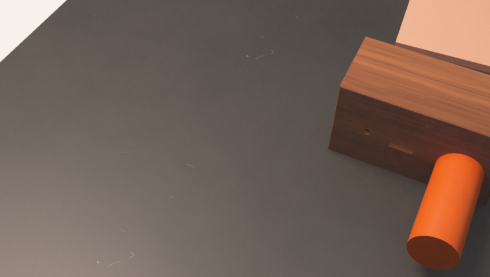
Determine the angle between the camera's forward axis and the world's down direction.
41 degrees
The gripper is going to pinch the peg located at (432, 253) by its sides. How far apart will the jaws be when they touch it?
3cm
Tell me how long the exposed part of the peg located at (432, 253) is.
6cm
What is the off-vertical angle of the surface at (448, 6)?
90 degrees
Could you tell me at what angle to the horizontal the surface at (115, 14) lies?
0 degrees
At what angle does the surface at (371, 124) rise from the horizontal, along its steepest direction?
90 degrees
